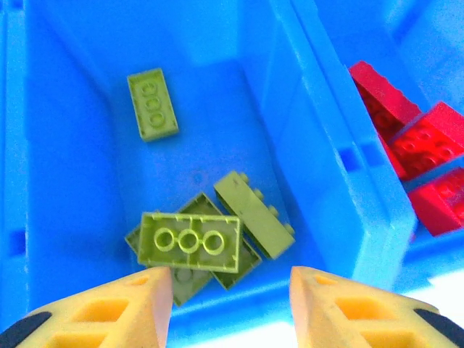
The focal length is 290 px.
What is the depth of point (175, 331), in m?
0.153
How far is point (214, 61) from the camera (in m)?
0.267
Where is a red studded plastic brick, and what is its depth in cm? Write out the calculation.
Location: (437, 201)
Endpoints: (434, 180), (458, 227)
Size in pixels = sqrt((458 - 434)^2 + (227 - 180)^2) = 53 px
Physical size ≈ 3.1 cm
Depth = focal length * physical size / size in pixels = 290 * 3.1 / 53 = 17.0 cm
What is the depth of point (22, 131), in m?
0.130
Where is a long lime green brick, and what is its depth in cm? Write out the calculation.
Location: (272, 237)
Endpoints: (223, 177), (285, 250)
Size in pixels = sqrt((285 - 223)^2 + (250 - 177)^2) = 96 px
Physical size ≈ 6.4 cm
Depth = focal length * physical size / size in pixels = 290 * 6.4 / 96 = 19.3 cm
